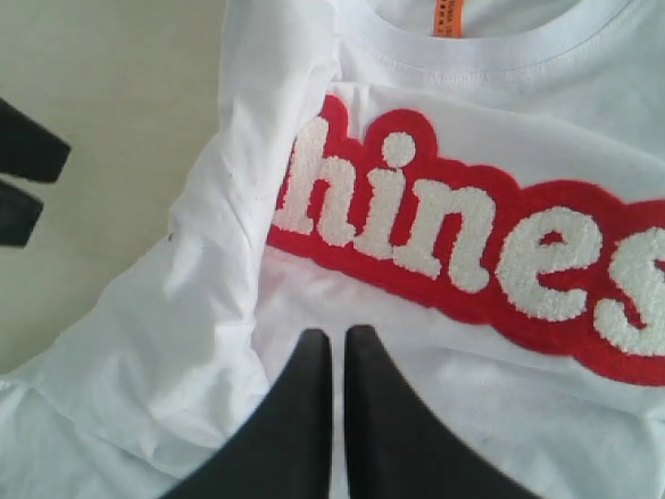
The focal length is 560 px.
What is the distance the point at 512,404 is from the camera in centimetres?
24.0

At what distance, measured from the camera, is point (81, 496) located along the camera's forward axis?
1.031 feet

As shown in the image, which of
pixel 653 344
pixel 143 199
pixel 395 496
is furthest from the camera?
pixel 143 199

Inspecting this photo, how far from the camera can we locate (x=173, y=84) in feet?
1.162

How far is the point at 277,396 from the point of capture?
89 millimetres

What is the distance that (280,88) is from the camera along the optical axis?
276 mm

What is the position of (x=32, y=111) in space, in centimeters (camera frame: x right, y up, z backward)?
(-21.1, 9.7, -39.1)

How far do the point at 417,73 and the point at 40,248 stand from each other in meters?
0.262

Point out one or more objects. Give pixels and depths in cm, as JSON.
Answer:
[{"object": "shirt", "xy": [518, 400], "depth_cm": 23.9}, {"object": "lettering", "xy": [472, 230], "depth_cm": 24.6}]

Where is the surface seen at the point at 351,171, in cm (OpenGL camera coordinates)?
(1.0, 3.9, -27.9)

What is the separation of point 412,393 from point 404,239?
0.176 m

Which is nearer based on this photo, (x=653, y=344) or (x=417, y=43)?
(x=653, y=344)

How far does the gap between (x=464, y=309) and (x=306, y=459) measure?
7.25 inches

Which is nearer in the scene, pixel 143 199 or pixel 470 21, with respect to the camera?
pixel 470 21

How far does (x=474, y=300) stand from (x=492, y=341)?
1.8cm

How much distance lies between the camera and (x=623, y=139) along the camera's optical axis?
24.4 cm

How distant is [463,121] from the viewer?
255 mm

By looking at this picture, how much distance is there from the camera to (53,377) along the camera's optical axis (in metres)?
0.331
